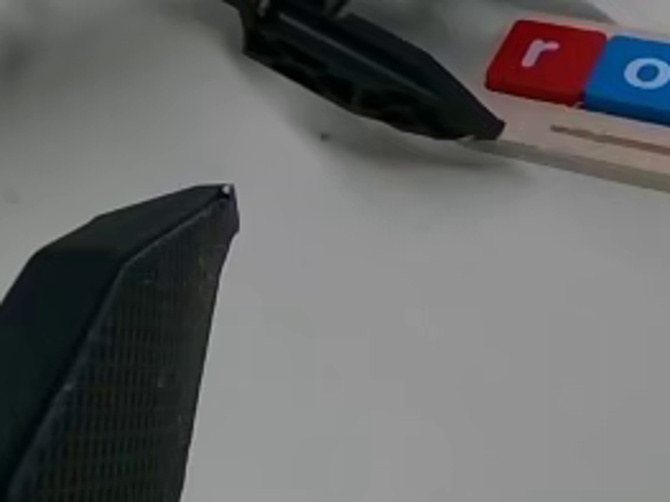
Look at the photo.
> Depth to the point at (126, 340), please.
Options: 23 millimetres | 13 millimetres | 76 millimetres | 42 millimetres
76 millimetres
> Am I right that the point at (182, 253) is closer to the camera than the point at (638, 256), or not?
Options: No | Yes
Yes
> Now find how far the point at (151, 29) is from the point at (638, 256).
Options: 193 millimetres | 399 millimetres | 821 millimetres
193 millimetres
> Determine the distance from the point at (39, 472) to the point at (126, 340).
Options: 28 millimetres | 131 millimetres | 61 millimetres | 13 millimetres
13 millimetres
> Need depth of the point at (306, 207) from the camera.
Options: 1345 millimetres | 286 millimetres | 621 millimetres
286 millimetres
> Which of the two, the point at (149, 222) or the point at (151, 29), is further from the camera?
Options: the point at (149, 222) | the point at (151, 29)
the point at (151, 29)
> Compute the depth of the point at (39, 472) in camera coordinates.
Options: 15 millimetres | 65 millimetres | 32 millimetres | 7 millimetres
65 millimetres
